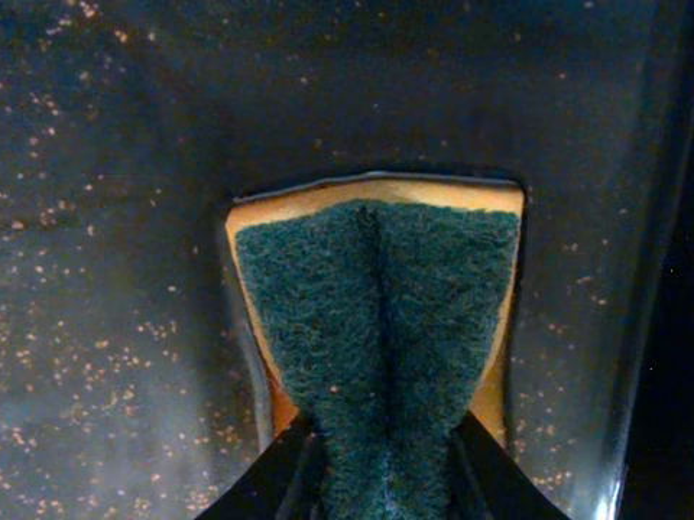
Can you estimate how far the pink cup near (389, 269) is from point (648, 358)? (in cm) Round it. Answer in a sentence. I don't see the pink cup anywhere in the frame.
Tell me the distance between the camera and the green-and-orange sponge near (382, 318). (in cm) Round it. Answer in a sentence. The green-and-orange sponge near (382, 318) is at a depth of 9 cm.
